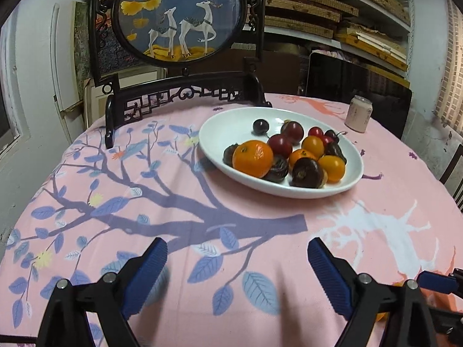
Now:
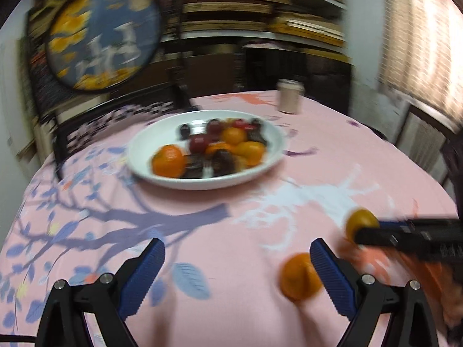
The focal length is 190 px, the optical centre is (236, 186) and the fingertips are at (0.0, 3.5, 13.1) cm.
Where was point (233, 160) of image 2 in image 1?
[322, 173]
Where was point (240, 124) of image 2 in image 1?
[319, 133]
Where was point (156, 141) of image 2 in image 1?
[230, 130]
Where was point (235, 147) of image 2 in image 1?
[319, 159]
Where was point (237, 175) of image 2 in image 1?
[326, 191]
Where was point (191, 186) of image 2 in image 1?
[271, 190]
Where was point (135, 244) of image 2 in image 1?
[202, 242]
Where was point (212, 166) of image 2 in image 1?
[293, 173]
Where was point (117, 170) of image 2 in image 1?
[180, 152]
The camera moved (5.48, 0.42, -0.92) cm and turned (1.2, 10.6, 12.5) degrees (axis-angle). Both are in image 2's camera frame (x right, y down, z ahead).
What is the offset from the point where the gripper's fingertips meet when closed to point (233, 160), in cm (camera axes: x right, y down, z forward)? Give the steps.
In image 1: (322, 173)
Lens distortion: too large to triangulate
Depth by eye ≈ 22.1 cm
Right of the camera = (x - centre x) * depth / focal length = (233 - 236) * 22.1 / 190 = -0.3 cm
Down from the camera = (y - centre y) * depth / focal length = (160 - 186) * 22.1 / 190 = -3.0 cm
From the fingertips = (right, down, depth) - fingertips = (-0.3, -3.0, 22.1) - (0.0, 3.5, 13.1) = (-0.3, -6.5, 9.0) cm
Would closing now pinch that exact spot? no
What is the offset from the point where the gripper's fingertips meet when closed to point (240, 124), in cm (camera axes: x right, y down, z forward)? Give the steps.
In image 1: (319, 133)
Lens distortion: too large to triangulate
Depth by eye ≈ 33.3 cm
Right of the camera ≈ 0.6 cm
Down from the camera ≈ -11.3 cm
From the fingertips = (right, down, depth) - fingertips = (0.6, -11.3, 33.3) - (0.0, 3.5, 13.1) = (0.6, -14.8, 20.2) cm
Would closing now pinch that exact spot? no
